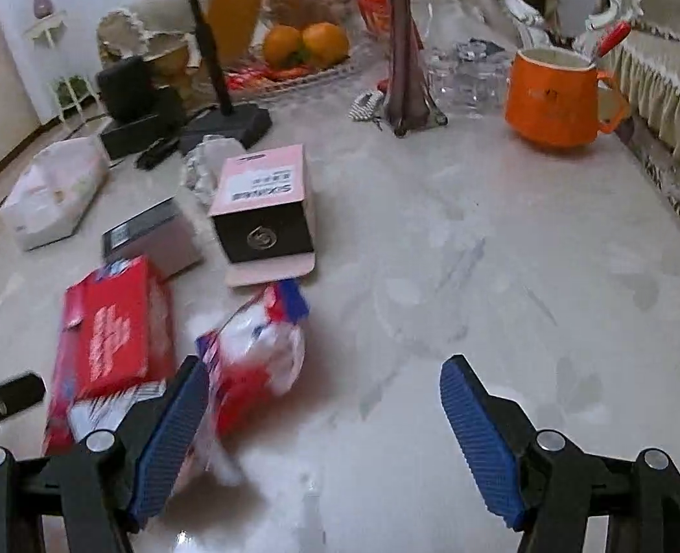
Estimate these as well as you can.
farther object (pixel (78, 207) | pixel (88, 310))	pixel (78, 207)
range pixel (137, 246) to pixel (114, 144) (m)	0.299
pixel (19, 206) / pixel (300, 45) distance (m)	0.426
